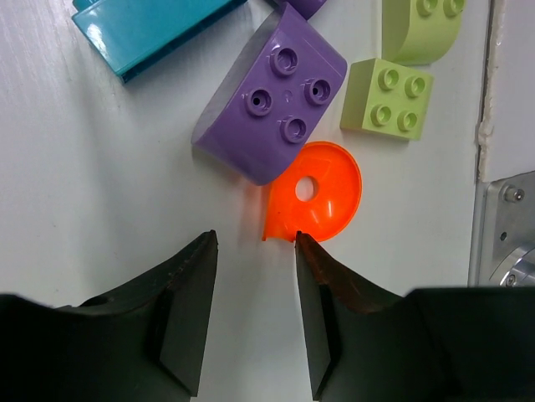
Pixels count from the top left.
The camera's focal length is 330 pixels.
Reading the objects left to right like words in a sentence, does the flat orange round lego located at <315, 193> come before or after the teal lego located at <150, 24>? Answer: After.
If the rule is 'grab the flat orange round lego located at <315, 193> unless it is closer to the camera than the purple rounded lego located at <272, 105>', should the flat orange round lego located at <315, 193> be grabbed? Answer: Yes.
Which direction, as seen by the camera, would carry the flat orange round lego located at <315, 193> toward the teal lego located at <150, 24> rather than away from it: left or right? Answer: Left.
